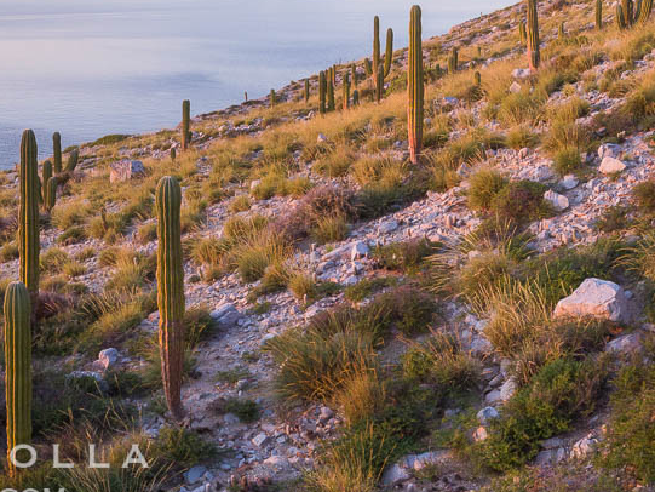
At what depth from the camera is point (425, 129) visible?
16.8 meters

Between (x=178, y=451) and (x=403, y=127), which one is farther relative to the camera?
(x=403, y=127)

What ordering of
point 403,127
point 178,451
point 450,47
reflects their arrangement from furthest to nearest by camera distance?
point 450,47
point 403,127
point 178,451

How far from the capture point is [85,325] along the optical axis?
11439 mm

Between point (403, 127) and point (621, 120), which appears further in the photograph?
point (403, 127)

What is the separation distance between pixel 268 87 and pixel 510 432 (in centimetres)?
6096

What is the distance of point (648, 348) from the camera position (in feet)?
21.8

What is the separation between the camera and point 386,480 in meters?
6.72

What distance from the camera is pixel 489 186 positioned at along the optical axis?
37.6 ft

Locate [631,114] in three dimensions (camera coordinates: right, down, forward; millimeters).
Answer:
(4528, -1953, 12157)

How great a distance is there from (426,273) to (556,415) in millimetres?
3625

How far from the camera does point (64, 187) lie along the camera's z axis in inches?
995

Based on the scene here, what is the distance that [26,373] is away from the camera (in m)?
7.78

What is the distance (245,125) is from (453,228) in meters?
20.1

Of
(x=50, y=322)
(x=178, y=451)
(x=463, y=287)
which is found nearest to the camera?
(x=178, y=451)

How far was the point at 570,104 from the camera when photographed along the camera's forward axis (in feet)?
43.7

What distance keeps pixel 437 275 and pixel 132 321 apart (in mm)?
3933

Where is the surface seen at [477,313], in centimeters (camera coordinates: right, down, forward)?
(155, 68, 863)

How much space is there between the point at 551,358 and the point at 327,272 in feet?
14.5

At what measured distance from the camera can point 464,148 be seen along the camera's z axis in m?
13.8

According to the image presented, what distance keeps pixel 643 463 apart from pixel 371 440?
2.23 metres

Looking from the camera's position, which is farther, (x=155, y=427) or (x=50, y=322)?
(x=50, y=322)

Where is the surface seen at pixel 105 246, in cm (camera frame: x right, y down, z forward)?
(-401, -1, 1647)
